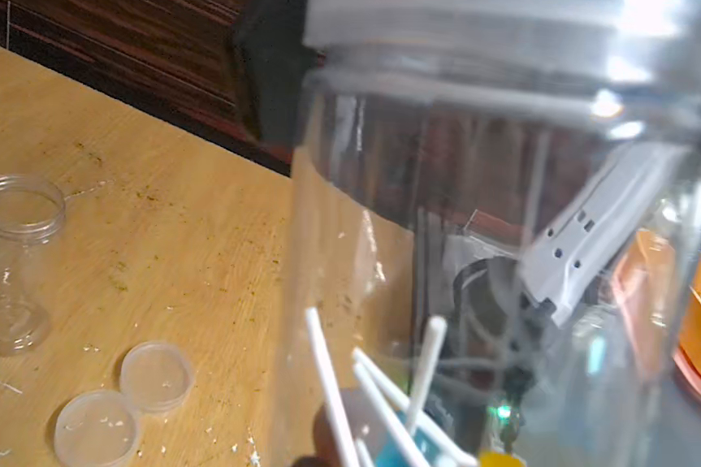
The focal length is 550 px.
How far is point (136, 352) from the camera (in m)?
0.436
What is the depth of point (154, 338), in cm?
45.4
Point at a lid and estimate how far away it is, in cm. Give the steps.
Location: (154, 369)
Endpoints: (120, 377), (192, 377)
Apparent span = 192 - 120 = 72 px
Physical span ≈ 5.5 cm
Distance from the camera = focal length × physical span / apparent span = 550 × 5.5 / 72 = 42.0 cm
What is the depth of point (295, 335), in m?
0.082
